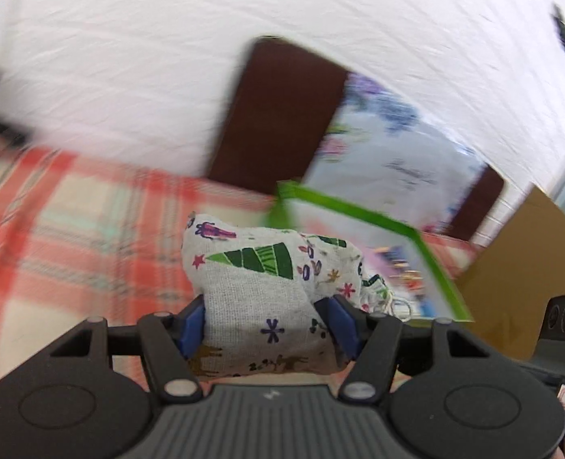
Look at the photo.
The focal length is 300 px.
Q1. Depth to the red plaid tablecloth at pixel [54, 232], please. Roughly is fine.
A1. 24 centimetres.

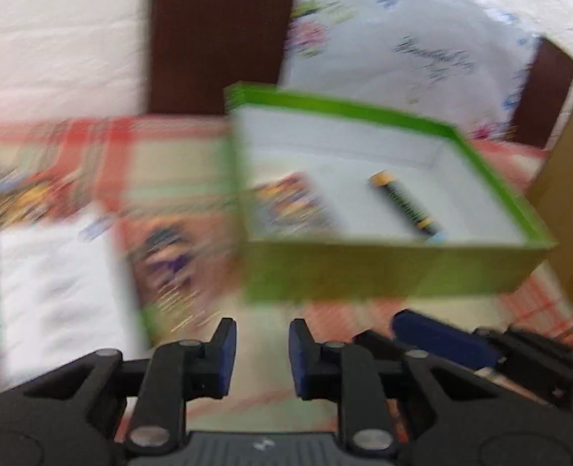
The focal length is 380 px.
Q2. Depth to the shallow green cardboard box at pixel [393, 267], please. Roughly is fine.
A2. 24 centimetres.

